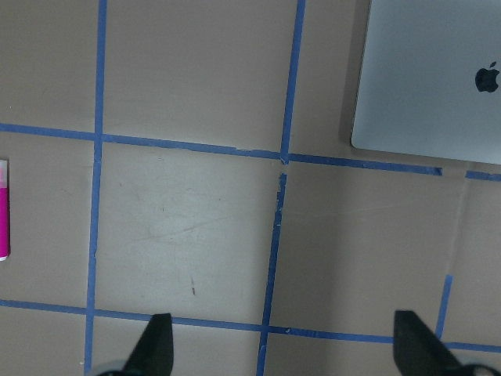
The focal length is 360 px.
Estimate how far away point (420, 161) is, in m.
0.47
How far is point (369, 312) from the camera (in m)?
0.50
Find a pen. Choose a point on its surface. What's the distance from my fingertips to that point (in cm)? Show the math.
Where the fingertips would meet: at (280, 319), depth ≈ 16.0 cm
Pen: at (4, 212), depth ≈ 47.3 cm
Forward = object depth - fingertip depth = 47.3 - 16.0 = 31.3 cm
Right of the fingertips ≈ -33.7 cm
Down from the fingertips ≈ -2.7 cm
Straight-line distance = √(forward² + right² + down²) = √(31.3² + (-33.7)² + (-2.7)²) = 46.1 cm
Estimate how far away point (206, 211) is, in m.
0.48
